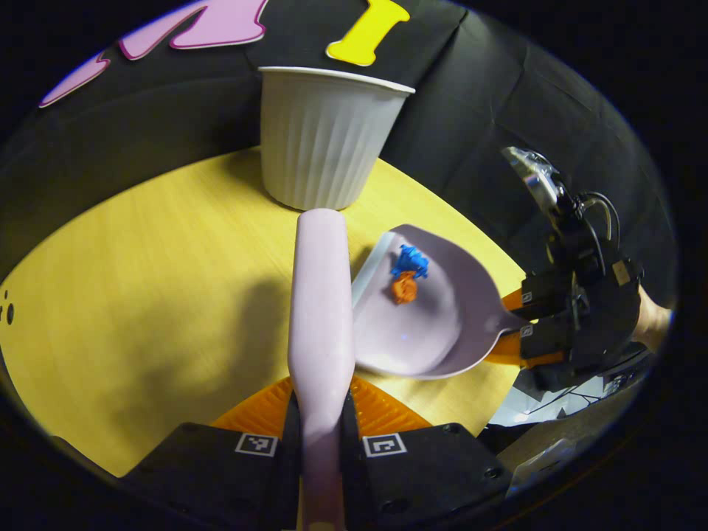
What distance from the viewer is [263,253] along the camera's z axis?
290mm

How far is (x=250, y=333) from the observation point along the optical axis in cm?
22.6

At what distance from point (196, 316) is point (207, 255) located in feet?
0.309

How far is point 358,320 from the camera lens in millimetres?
269

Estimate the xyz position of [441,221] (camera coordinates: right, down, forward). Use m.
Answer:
(0.181, -0.101, 0.453)

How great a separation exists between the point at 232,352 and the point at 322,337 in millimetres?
155

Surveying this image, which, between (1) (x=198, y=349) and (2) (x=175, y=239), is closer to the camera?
(1) (x=198, y=349)

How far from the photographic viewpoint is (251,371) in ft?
0.663

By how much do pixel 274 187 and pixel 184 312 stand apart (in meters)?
0.241

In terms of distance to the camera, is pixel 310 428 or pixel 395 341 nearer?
pixel 310 428

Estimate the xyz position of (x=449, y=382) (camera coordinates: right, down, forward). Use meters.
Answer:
(0.133, 0.172, 0.261)

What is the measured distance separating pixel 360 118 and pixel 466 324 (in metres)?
0.317

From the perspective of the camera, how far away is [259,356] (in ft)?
0.705

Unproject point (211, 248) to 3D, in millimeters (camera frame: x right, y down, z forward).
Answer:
(-186, -27, 269)

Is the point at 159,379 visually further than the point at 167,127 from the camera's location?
No

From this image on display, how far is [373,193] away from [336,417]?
0.428 metres

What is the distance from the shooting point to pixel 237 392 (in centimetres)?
18.3

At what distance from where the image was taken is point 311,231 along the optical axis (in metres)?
0.147

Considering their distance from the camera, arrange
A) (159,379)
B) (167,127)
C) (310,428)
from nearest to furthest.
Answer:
(310,428), (159,379), (167,127)

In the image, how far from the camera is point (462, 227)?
18.33 inches

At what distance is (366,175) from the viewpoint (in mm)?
338

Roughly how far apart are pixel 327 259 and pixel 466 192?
668 millimetres

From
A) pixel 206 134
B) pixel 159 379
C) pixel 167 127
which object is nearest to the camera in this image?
pixel 159 379
